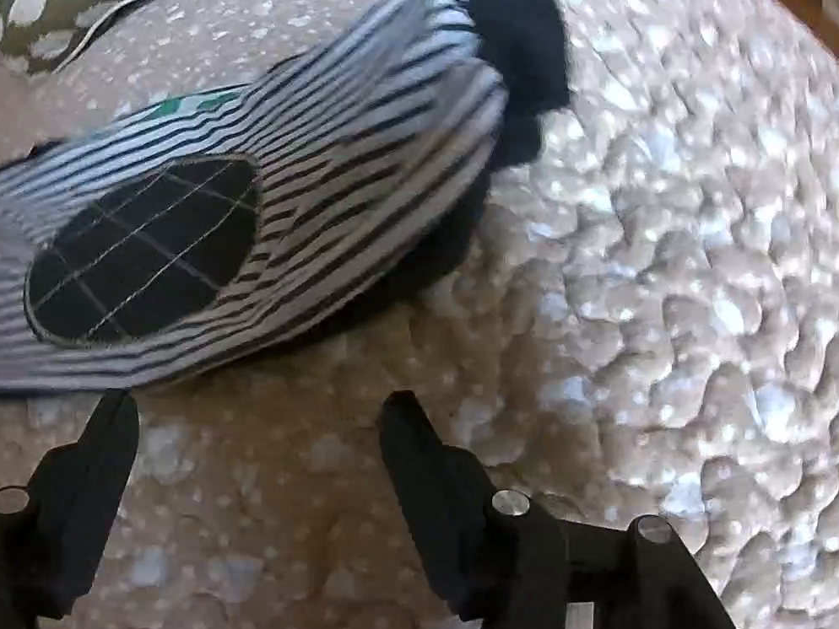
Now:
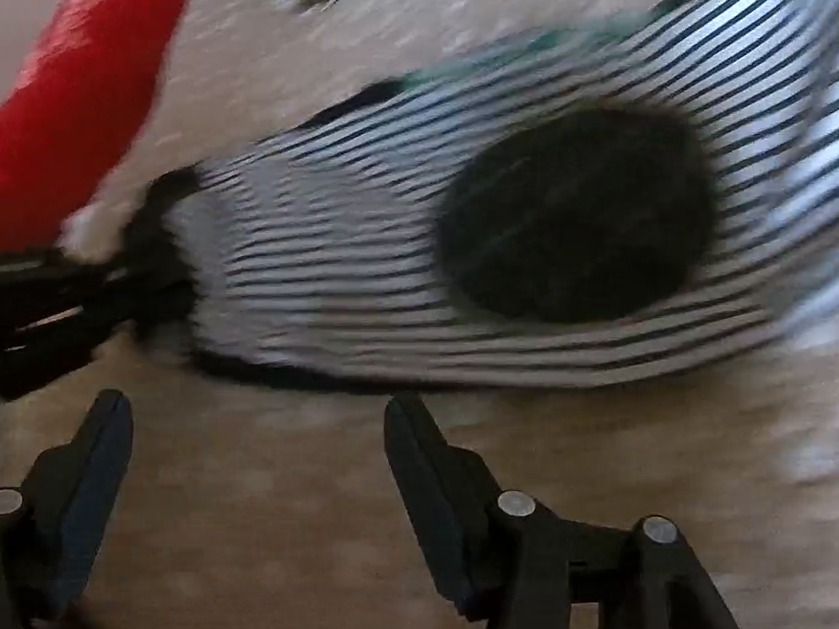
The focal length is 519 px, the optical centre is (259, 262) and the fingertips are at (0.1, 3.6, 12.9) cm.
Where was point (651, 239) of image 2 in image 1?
[190, 264]
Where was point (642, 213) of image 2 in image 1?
[193, 244]
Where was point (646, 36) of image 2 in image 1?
[241, 99]
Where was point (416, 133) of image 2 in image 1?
[53, 188]
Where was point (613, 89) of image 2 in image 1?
[208, 144]
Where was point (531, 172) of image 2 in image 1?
[119, 217]
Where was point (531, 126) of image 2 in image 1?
[136, 180]
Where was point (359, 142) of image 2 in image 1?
[13, 195]
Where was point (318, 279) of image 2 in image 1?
out of view
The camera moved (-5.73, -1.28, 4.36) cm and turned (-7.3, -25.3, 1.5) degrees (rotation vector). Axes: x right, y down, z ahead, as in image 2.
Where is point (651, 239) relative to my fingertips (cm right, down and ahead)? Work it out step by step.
In image 1: (190, 264)
Lens distortion: too large to triangulate
Depth by eye ≈ 11.1 cm
Right of the camera ≈ 10.6 cm
Down from the camera ≈ -0.6 cm
Offset = (right, down, depth) − fingertips = (10.6, -0.6, 11.1) − (0.1, 3.6, 12.9) = (10.5, -4.2, -1.8) cm
Between the fingers? no
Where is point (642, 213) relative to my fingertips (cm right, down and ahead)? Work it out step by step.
In image 1: (193, 244)
Lens distortion: too large to triangulate
Depth by eye ≈ 11.5 cm
Right of the camera ≈ 10.7 cm
Down from the camera ≈ -1.4 cm
Offset = (right, down, depth) − fingertips = (10.7, -1.4, 11.5) − (0.1, 3.6, 12.9) = (10.6, -5.0, -1.4) cm
Between the fingers? no
